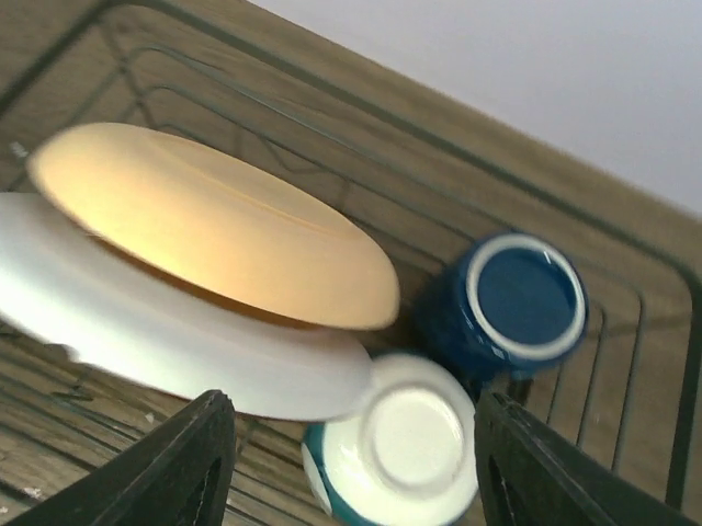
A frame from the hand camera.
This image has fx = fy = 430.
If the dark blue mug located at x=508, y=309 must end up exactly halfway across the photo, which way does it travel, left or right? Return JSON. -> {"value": "left"}
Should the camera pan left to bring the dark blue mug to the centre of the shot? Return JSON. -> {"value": "no"}
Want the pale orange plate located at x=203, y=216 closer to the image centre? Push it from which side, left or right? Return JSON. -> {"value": "left"}
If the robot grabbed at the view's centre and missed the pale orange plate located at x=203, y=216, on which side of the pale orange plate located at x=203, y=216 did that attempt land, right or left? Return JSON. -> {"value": "right"}
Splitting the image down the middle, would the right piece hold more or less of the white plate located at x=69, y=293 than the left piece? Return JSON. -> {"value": "less"}
